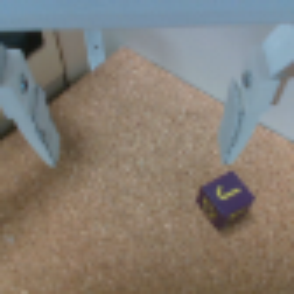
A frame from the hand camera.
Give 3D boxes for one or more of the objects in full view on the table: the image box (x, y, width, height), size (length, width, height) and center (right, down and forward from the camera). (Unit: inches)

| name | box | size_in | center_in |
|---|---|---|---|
| purple cube | [196, 172, 60, 56] | [1.5, 1.4, 1.4] | [2.8, 2.0, 13.5] |

